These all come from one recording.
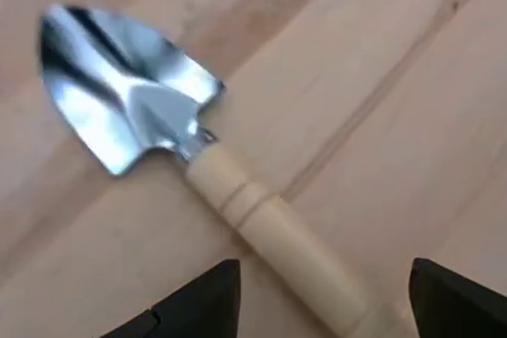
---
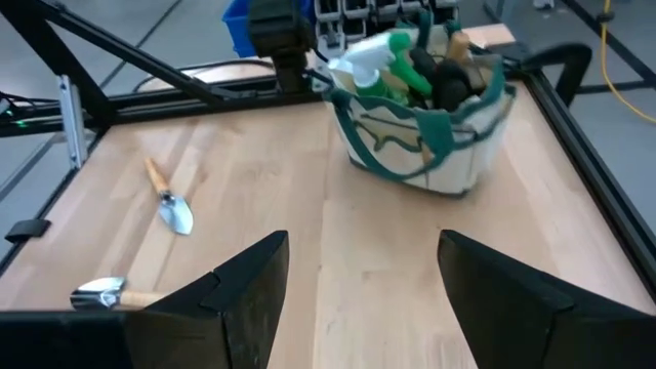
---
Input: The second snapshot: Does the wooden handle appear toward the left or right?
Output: left
